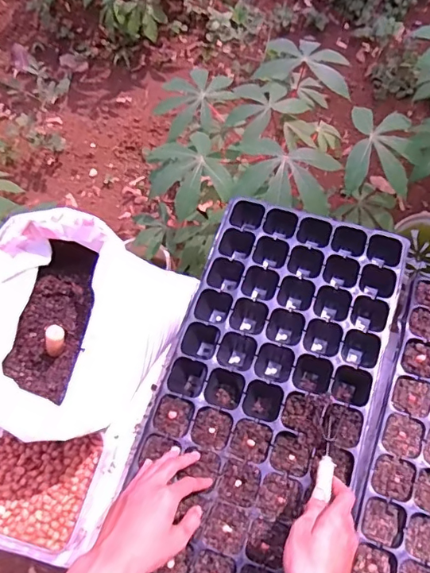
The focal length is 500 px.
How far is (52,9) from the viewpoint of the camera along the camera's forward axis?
71.89 inches

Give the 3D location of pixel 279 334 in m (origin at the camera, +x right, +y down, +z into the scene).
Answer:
(0.093, 0.070, 0.718)

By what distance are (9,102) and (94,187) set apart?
0.480 m

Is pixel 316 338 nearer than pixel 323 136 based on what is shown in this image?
Yes

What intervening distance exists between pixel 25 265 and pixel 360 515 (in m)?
0.492

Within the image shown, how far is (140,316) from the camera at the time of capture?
586 millimetres

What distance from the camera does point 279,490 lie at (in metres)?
0.600

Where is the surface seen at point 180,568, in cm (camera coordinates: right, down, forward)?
(-3.9, 32.7, 58.1)

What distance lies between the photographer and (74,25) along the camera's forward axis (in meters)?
1.845

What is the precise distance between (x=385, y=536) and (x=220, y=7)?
1.762 meters

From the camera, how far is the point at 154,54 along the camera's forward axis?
1.805m

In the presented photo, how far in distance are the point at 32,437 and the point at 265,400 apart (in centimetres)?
30.0

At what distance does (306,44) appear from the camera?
1052mm

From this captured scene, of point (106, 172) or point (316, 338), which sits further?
point (106, 172)

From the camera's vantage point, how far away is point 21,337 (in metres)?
0.607

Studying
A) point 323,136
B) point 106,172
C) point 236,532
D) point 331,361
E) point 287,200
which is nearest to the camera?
point 236,532

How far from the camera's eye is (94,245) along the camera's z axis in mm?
595

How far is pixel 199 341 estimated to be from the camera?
2.361 feet

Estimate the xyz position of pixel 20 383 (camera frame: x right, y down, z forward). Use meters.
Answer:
(-0.211, 0.106, 0.560)

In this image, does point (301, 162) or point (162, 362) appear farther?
point (301, 162)

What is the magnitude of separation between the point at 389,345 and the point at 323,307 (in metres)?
0.110

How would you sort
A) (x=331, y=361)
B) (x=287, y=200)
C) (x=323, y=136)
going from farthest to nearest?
(x=323, y=136) → (x=287, y=200) → (x=331, y=361)

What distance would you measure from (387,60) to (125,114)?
2.814 feet
